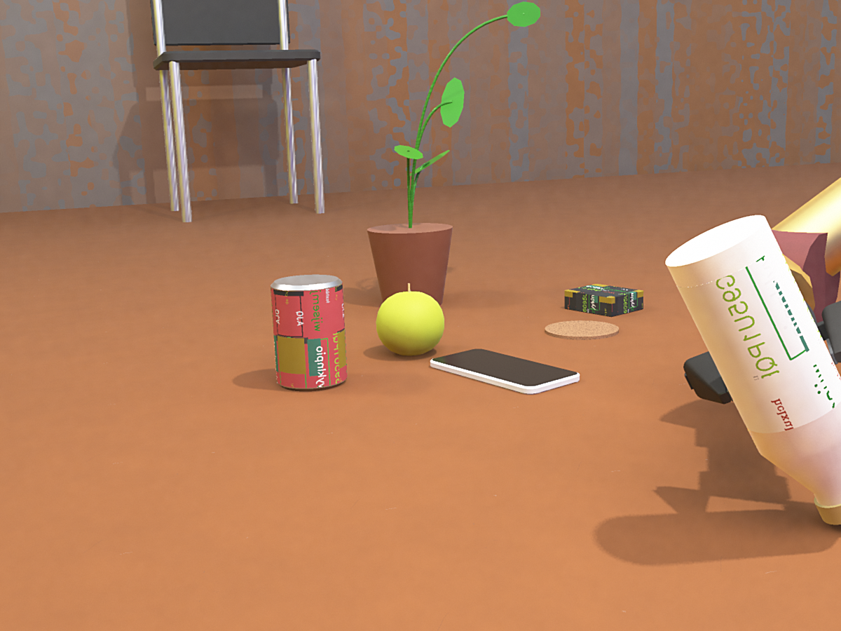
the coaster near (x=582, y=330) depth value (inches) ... 47.1
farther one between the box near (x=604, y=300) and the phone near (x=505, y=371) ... box
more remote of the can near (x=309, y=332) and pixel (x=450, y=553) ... can near (x=309, y=332)
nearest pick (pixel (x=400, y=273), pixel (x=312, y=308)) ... pixel (x=312, y=308)
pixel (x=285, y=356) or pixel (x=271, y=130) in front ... pixel (x=285, y=356)
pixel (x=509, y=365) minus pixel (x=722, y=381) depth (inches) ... 15.2
